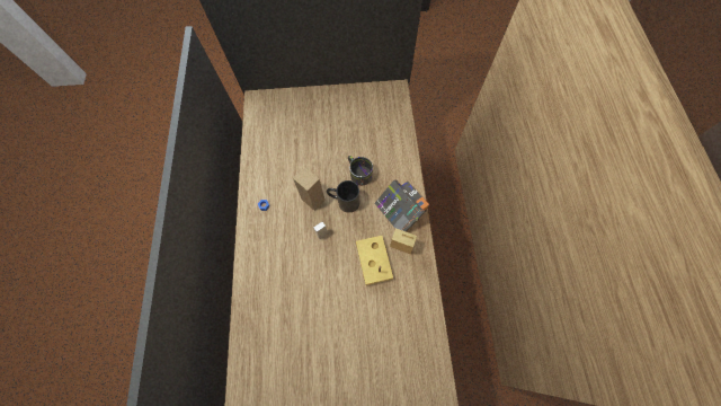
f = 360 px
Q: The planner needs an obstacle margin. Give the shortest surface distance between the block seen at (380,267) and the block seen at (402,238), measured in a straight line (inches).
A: approximately 0.7 inches
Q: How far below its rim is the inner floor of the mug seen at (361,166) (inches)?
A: approximately 2.3 inches
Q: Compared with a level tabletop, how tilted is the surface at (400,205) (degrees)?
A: approximately 48 degrees
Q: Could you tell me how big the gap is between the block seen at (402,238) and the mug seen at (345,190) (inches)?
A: approximately 5.8 inches
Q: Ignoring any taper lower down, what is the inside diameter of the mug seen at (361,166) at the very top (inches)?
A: approximately 2.8 inches
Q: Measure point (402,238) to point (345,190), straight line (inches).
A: approximately 10.0 inches
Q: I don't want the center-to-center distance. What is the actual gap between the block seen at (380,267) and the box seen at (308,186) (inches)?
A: approximately 6.9 inches
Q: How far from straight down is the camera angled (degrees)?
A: approximately 23 degrees
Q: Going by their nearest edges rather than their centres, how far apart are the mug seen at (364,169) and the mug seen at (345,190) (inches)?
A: approximately 1.3 inches
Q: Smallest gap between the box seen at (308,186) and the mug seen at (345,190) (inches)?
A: approximately 0.4 inches
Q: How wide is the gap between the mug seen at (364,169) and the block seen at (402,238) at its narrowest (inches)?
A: approximately 7.8 inches
